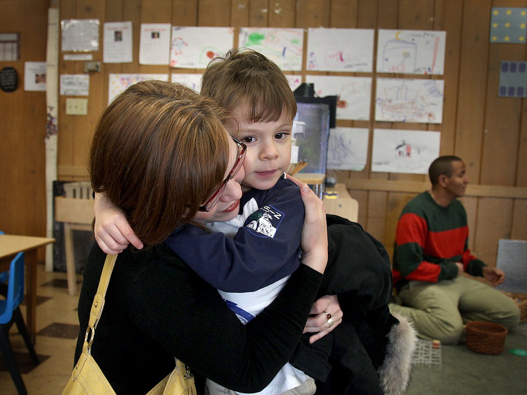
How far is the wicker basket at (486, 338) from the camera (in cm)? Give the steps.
Endpoints: (464, 337), (506, 337)
Actual span ≈ 25.4 cm
Apparent span = 506 - 464 = 42 px
Focal length ≈ 470 px
Depth = focal length · actual span / apparent span = 470 · 25.4 / 42 = 284.2 cm
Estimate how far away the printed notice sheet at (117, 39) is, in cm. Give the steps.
Endpoints: (117, 21), (117, 63)
Actual span ≈ 37.8 cm
Apparent span = 63 - 21 = 42 px
Depth = focal length · actual span / apparent span = 470 · 37.8 / 42 = 423.0 cm
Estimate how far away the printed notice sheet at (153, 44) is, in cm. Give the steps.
Endpoints: (155, 23), (155, 65)
Actual span ≈ 37.4 cm
Apparent span = 65 - 23 = 42 px
Depth = focal length · actual span / apparent span = 470 · 37.4 / 42 = 418.5 cm
